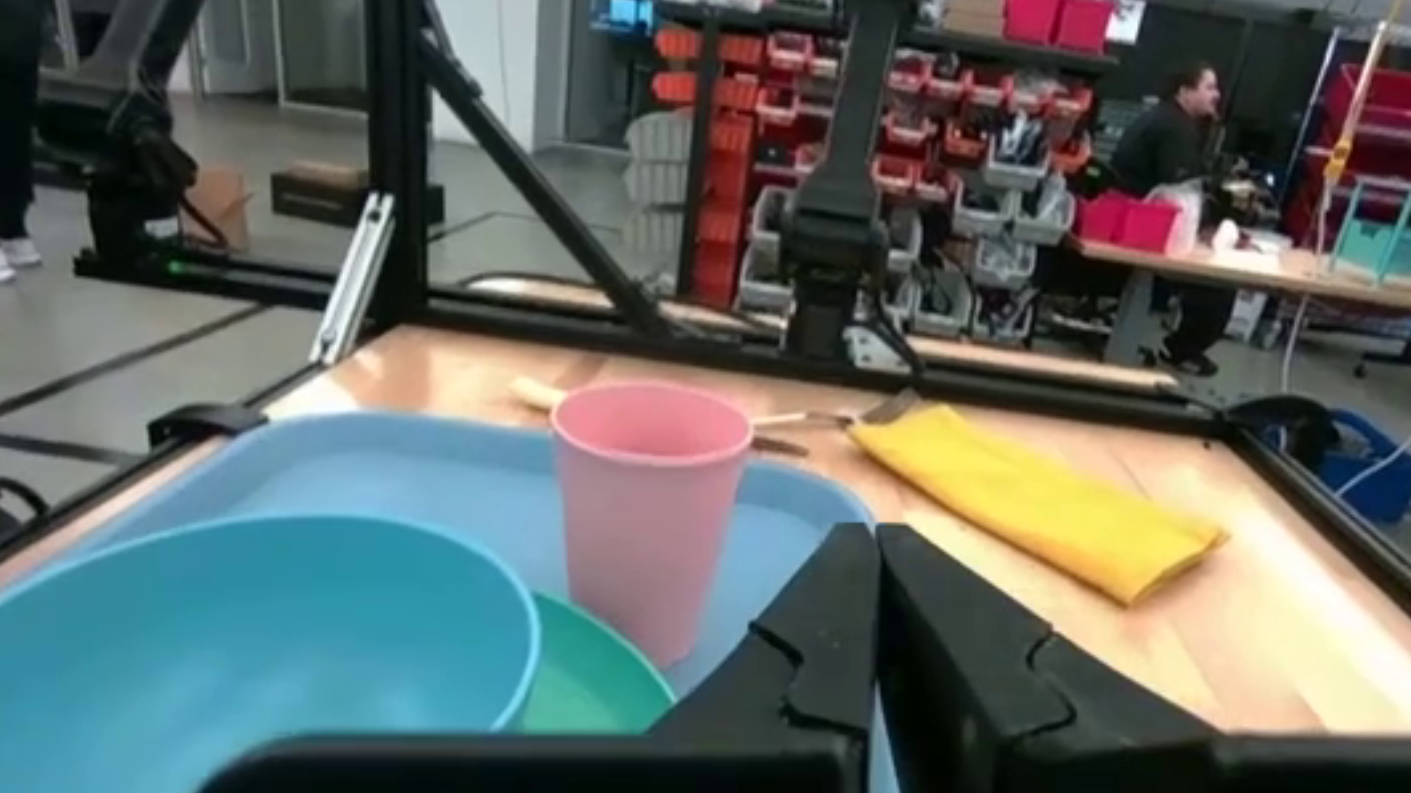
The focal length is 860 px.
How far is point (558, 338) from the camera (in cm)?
72.3
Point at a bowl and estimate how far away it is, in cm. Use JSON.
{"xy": [245, 632], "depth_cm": 28.1}
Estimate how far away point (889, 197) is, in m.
2.143
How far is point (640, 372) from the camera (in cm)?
70.2
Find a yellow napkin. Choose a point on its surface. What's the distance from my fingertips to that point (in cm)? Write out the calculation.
Where the fingertips would meet: at (867, 555), depth ≈ 10.9 cm
Yellow napkin: at (1125, 542), depth ≈ 52.0 cm
Forward = object depth - fingertip depth = 52.0 - 10.9 = 41.1 cm
Right of the fingertips ≈ 19.7 cm
Down from the fingertips ≈ 6.2 cm
Straight-line distance = √(forward² + right² + down²) = √(41.1² + 19.7² + 6.2²) = 46.0 cm
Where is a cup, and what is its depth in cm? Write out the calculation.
Position in the image: (648, 502)
Edge pixels: (564, 497), (723, 540)
Size in the image = √((723 - 564)² + (540 - 497)²) = 165 px
Real size ≈ 6.5 cm
Depth = focal length · real size / size in the image = 860 · 6.5 / 165 = 33.9 cm
